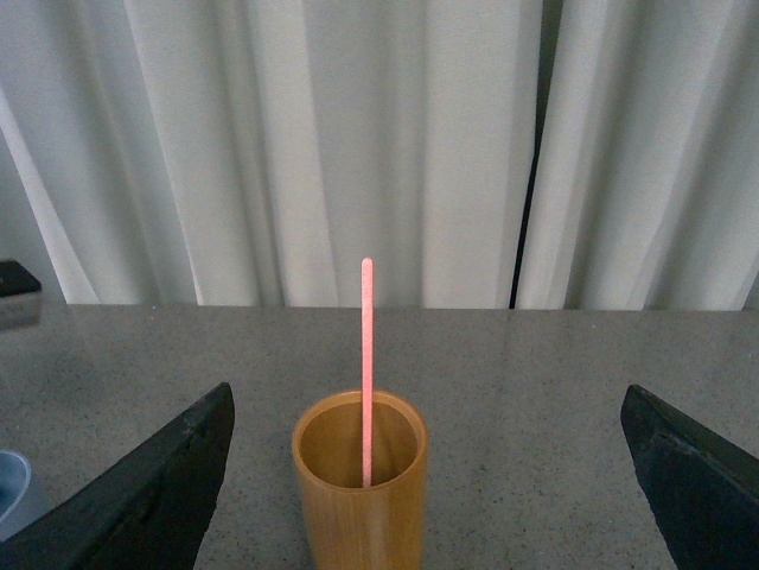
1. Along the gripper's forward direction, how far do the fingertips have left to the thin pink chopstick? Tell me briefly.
18.7 centimeters or so.
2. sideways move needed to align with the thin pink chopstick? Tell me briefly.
1.6 centimeters to the left, more or less.
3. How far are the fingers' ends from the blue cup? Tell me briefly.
The gap is 30.9 centimeters.
